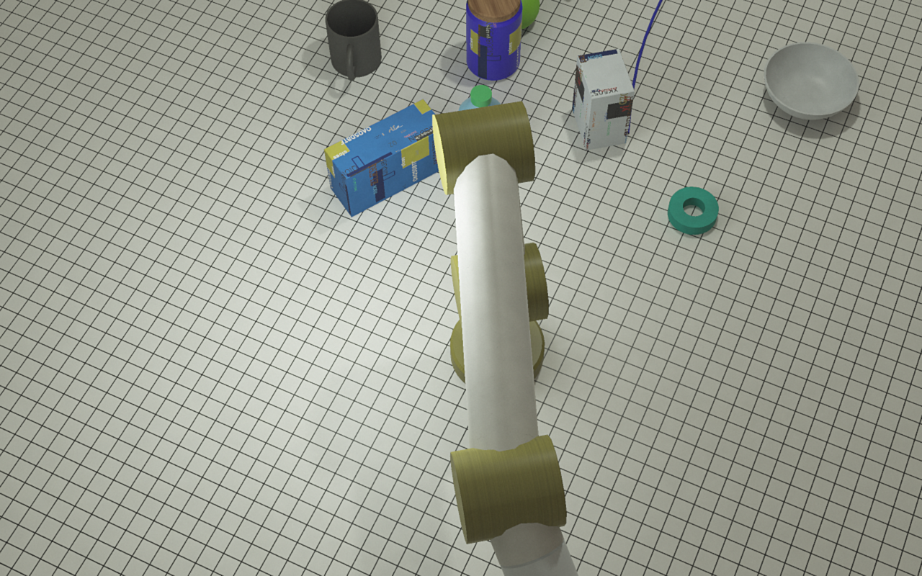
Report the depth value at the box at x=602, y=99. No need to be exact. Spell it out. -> One hundred eighty-three centimetres
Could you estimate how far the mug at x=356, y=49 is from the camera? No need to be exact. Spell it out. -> One hundred ninety-five centimetres
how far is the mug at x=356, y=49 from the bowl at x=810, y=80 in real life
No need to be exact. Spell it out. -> Seventy centimetres
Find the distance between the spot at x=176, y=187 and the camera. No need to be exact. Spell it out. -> One hundred ninety-one centimetres
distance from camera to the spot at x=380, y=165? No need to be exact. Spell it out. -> One hundred eighty-two centimetres
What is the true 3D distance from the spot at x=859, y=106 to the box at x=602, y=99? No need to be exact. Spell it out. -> Forty-three centimetres
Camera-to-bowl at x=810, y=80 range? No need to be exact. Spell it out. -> One hundred ninety-nine centimetres
